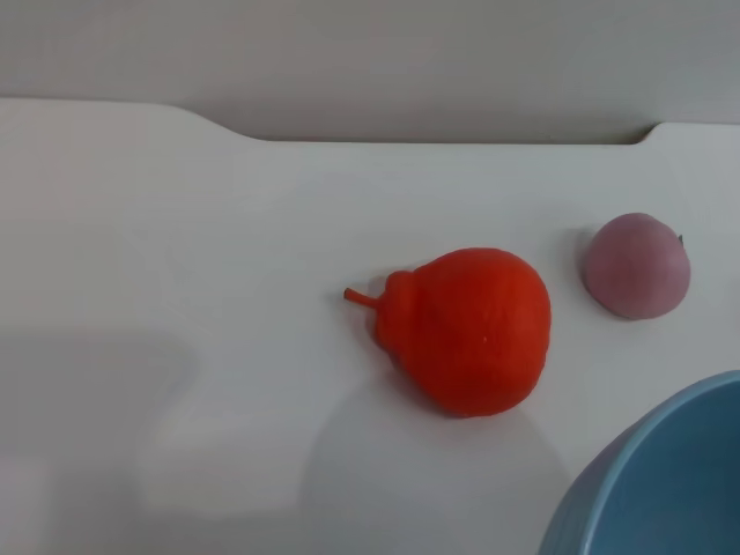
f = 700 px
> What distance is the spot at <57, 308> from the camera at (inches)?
12.1 in
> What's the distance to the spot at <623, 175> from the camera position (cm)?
51.6 cm
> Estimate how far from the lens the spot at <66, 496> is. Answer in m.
0.271 m
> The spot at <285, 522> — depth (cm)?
29.8 cm
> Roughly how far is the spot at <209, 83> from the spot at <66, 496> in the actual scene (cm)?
21.8 cm
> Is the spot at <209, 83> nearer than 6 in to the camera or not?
No
